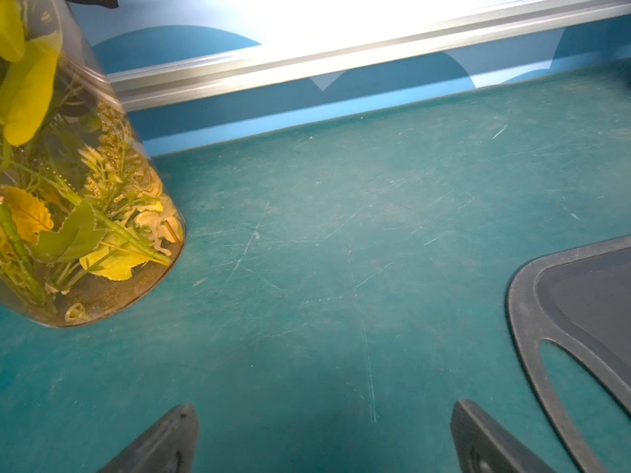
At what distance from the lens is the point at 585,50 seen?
1.158ft

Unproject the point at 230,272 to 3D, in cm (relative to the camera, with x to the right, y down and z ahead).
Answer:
(-6.6, 2.7, 20.8)

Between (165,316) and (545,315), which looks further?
(165,316)

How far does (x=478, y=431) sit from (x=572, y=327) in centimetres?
13.2

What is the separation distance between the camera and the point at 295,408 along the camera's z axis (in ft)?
0.471

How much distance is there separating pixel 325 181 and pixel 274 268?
4.07 inches

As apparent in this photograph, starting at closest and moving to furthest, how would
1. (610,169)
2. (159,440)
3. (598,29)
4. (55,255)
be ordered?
(159,440) < (55,255) < (610,169) < (598,29)

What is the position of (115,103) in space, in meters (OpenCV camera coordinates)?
(-0.134, -0.083, 0.188)

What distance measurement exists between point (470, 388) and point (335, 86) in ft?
1.113

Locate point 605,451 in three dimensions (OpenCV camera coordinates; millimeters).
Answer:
(137, 94, 114)

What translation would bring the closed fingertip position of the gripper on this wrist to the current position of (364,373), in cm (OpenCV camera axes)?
(2.5, 2.0, 5.8)

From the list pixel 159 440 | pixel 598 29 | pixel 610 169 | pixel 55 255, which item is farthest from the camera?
pixel 598 29

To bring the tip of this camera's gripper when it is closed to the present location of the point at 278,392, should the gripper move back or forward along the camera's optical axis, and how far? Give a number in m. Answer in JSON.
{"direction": "forward", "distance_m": 0.057}

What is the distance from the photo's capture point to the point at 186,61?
323 mm

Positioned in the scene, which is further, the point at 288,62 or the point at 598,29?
the point at 598,29

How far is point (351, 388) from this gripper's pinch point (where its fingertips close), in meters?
0.061

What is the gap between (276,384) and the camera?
0.502 ft

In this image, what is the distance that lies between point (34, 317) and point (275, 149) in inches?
9.50

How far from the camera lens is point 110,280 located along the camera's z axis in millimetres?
198

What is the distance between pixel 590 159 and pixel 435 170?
0.455 ft

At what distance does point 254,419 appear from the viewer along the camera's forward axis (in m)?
0.143

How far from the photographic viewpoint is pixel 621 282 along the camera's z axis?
0.162 m

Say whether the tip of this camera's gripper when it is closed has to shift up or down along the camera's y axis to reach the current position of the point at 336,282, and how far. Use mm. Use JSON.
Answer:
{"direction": "up", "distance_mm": 24}

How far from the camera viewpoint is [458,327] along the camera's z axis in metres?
0.159

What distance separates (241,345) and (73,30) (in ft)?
0.648

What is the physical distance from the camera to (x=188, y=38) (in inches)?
12.55
